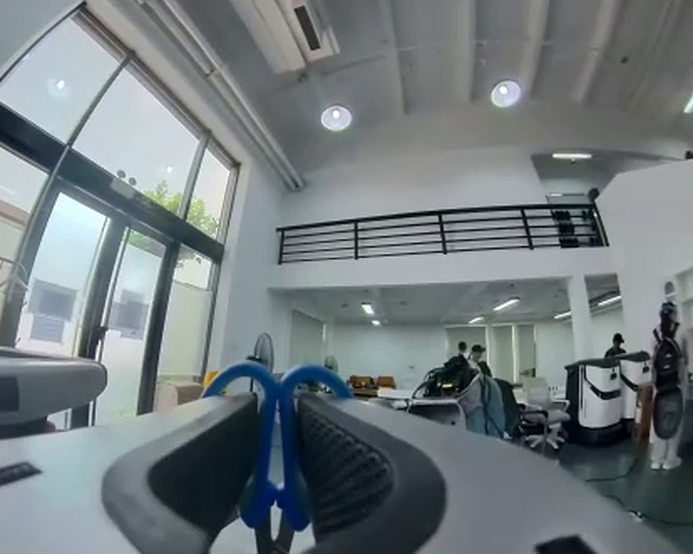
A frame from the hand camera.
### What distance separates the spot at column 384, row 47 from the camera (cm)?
345.5 centimetres

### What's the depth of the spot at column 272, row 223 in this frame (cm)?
471.6 centimetres

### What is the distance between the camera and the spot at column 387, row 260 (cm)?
424.0 centimetres

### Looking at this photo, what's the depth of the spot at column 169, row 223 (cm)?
254.7 centimetres

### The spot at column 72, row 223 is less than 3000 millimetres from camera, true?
yes

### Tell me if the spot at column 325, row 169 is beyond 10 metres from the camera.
no

